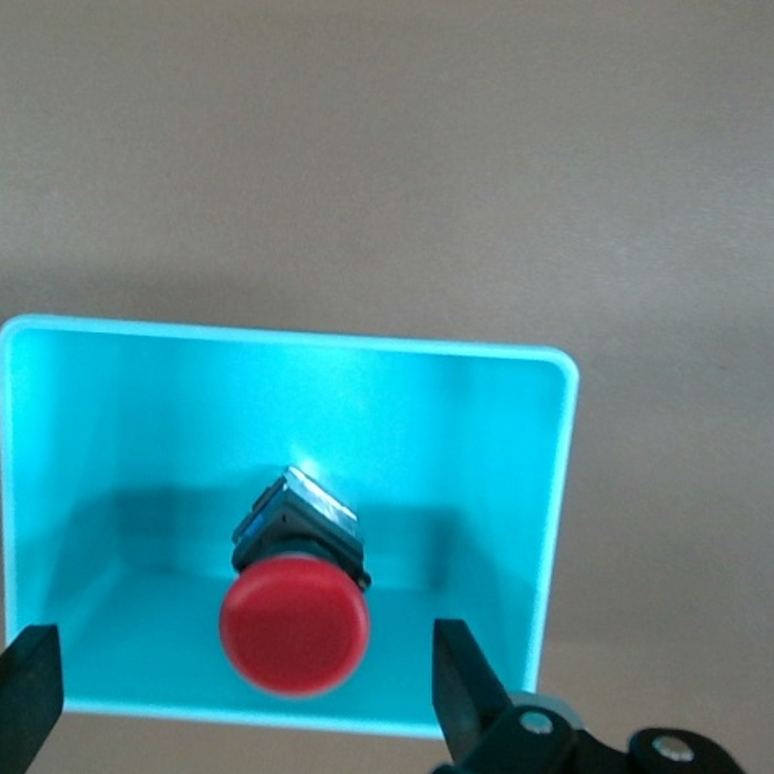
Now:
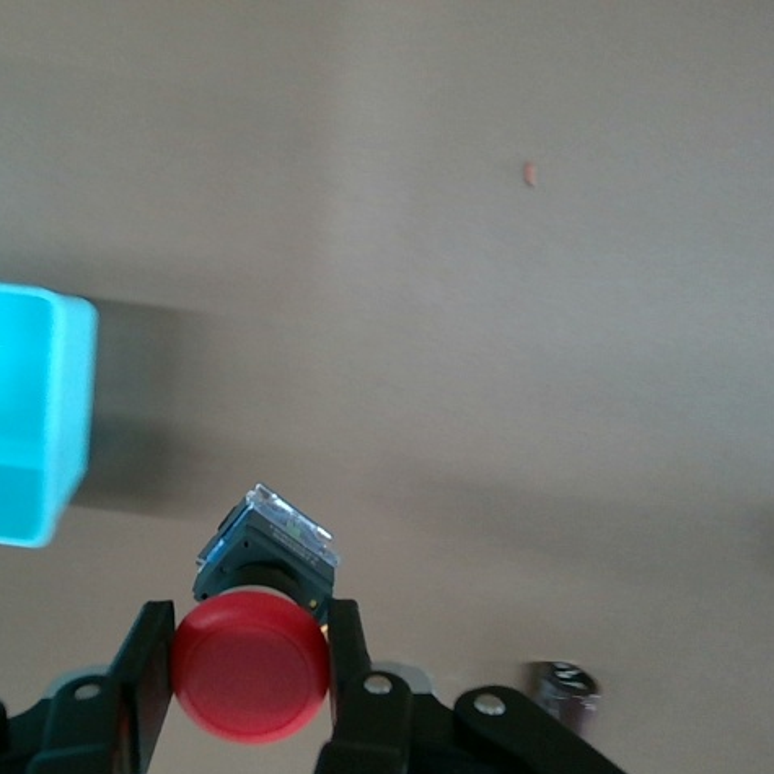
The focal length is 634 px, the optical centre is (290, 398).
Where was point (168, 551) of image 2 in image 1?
[566, 688]
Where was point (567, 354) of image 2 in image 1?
out of view
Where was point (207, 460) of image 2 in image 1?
[628, 562]
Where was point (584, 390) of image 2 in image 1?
out of view
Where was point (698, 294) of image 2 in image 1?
out of view
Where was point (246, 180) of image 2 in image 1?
[704, 163]
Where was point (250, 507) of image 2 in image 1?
moved
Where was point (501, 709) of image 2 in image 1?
on the gripper
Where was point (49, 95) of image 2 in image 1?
[421, 64]
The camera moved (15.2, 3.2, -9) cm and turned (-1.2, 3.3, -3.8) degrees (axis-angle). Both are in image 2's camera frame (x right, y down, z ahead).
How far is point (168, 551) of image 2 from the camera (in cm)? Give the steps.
Match in image 1: (566, 688)
Lens distortion: small
Without the rotation = (566, 688) rotated by (1.2, -3.3, 3.8) degrees = (503, 682)
Disparity in x = 503 - 168 = 335 px
Pixels from centre = 503 - 290 = 213 px
Depth = (focal length * move right - pixels from centre * move ahead) / disparity = (634 * 15.2 - 213 * (-9)) / 335 = (9636.8 - (-1917)) / 335 = 11553.8 / 335 = 34.5 cm
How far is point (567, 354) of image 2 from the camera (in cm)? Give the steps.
Match in image 1: out of view, so can't triangulate
Depth by eye ~ 32.3 cm
